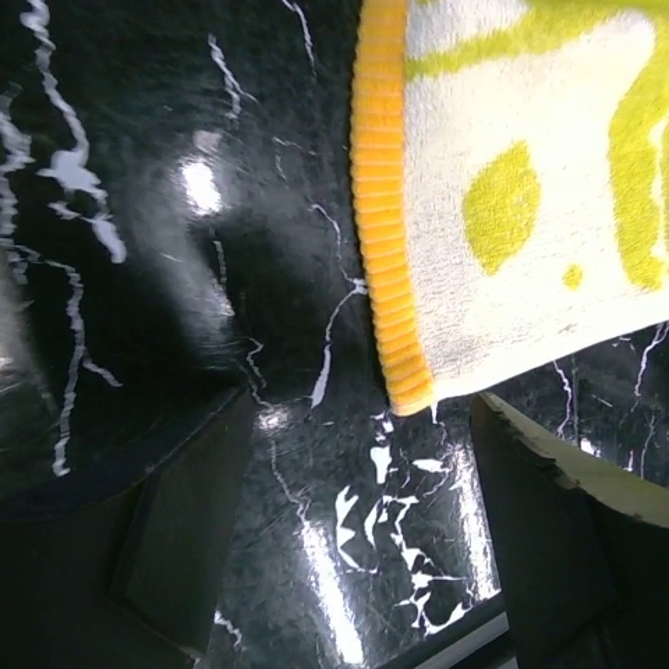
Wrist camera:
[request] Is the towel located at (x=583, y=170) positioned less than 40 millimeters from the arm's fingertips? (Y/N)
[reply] N.
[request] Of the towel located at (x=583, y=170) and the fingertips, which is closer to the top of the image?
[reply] The towel located at (x=583, y=170).
